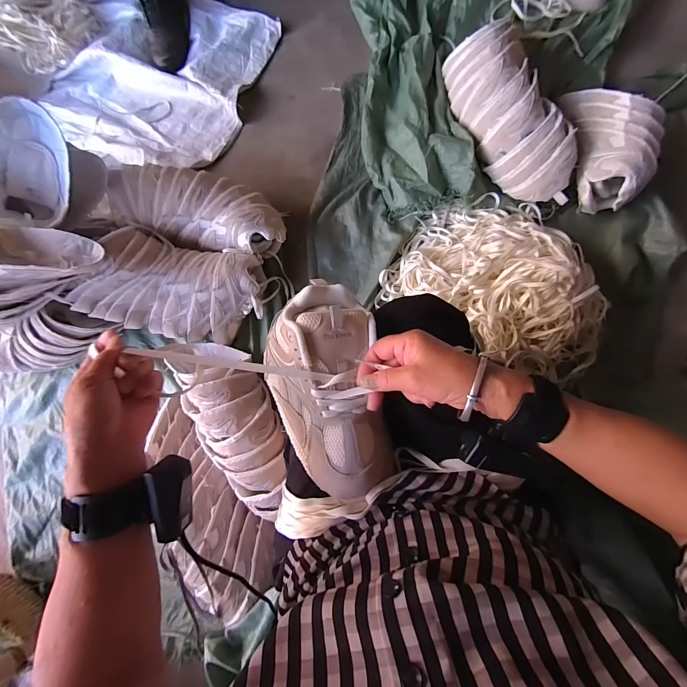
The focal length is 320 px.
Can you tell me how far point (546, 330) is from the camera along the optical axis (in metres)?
0.678

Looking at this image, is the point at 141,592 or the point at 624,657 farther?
the point at 141,592

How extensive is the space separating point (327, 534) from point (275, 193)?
0.849m

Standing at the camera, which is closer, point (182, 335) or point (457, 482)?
point (457, 482)

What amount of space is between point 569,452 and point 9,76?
5.365 ft

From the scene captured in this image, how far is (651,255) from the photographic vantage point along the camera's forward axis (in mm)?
757

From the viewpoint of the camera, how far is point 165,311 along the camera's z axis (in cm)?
75.6

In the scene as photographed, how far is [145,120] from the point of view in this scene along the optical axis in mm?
950

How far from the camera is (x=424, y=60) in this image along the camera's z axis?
0.794 meters

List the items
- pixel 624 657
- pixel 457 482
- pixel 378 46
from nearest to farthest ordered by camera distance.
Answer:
pixel 624 657 < pixel 457 482 < pixel 378 46

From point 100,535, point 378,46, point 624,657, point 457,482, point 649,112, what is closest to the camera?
point 624,657

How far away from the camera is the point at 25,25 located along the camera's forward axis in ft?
3.024

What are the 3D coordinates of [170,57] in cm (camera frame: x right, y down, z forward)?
(-50.8, -84.0, 93.4)

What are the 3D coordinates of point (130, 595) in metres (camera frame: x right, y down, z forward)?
(-0.185, 0.219, 0.275)

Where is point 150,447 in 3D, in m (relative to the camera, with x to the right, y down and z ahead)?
(-0.423, 0.227, 0.697)

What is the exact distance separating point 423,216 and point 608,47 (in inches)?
24.58

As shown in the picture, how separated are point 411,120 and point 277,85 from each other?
447 mm

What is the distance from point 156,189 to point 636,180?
1.019 metres

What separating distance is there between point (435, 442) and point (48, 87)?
1.560 meters

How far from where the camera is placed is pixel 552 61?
2.610 ft

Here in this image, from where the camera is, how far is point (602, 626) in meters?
0.196

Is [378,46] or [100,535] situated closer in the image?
[100,535]

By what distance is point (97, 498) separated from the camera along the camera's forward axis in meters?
0.267
